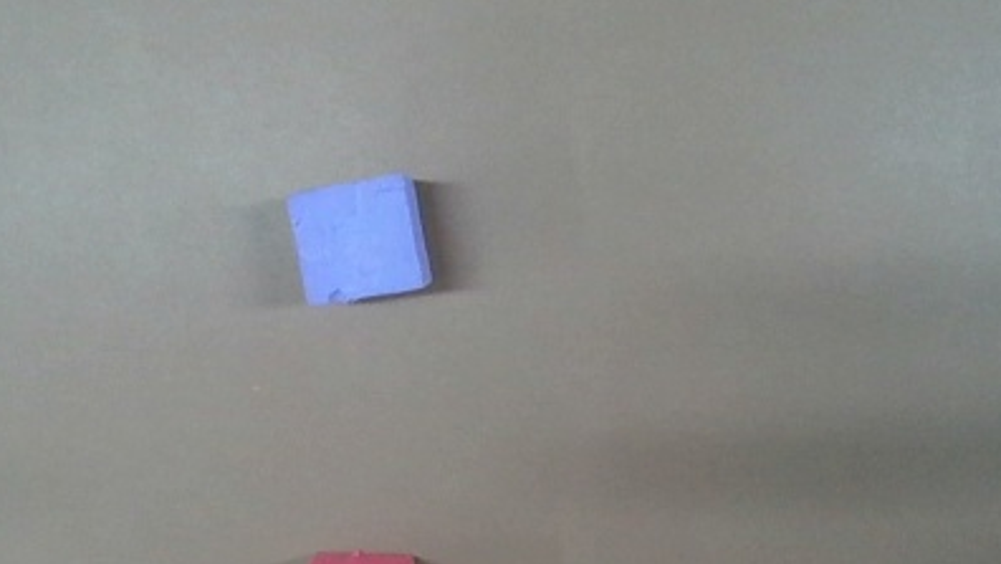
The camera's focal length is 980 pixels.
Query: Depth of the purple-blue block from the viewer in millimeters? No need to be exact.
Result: roughly 502 mm
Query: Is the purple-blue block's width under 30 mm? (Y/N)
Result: N
